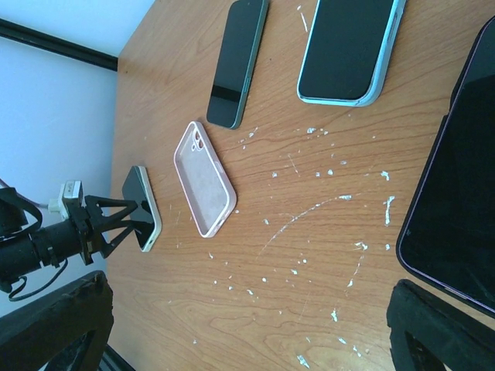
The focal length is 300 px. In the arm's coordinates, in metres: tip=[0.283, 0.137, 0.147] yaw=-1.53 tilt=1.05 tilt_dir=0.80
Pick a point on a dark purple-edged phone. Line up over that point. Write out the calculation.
Dark purple-edged phone: pixel (445, 243)
Spot straight below the gripper: (420, 266)
Offset right in the picture ≈ 0.015 m
Offset up in the picture ≈ 0.012 m
Picture right, in the arm's axes = (cos(yaw), sin(yaw)) = (cos(-1.53), sin(-1.53)) = (0.041, -0.999)
Picture up, in the arm's axes = (-sin(yaw), cos(yaw)) = (0.999, 0.041)
Move = offset right × picture right + offset up × picture up = 0.015 × (0.041, -0.999) + 0.012 × (0.999, 0.041) = (0.013, -0.014) m
New position = tip + move = (0.283, 0.137) + (0.013, -0.014) = (0.296, 0.123) m
Distance to move = √(0.013² + (-0.014)²) = 0.019 m
Already lined up (within 0.02 m)? 0.019 < 0.02, so yes
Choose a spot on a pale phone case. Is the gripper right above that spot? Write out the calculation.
Pale phone case: pixel (209, 189)
Spot straight below the gripper: (420, 266)
Offset right in the picture ≈ -0.240 m
Offset up in the picture ≈ 0.080 m
Picture right, in the arm's axes = (cos(yaw), sin(yaw)) = (cos(-1.53), sin(-1.53)) = (0.041, -0.999)
Picture up, in the arm's axes = (-sin(yaw), cos(yaw)) = (0.999, 0.041)
Move = offset right × picture right + offset up × picture up = -0.240 × (0.041, -0.999) + 0.080 × (0.999, 0.041) = (0.070, 0.243) m
New position = tip + move = (0.283, 0.137) + (0.070, 0.243) = (0.353, 0.380) m
Distance to move = √(0.070² + 0.243²) = 0.253 m
Lined up (within 0.02 m)? 0.253 ≥ 0.02, so no
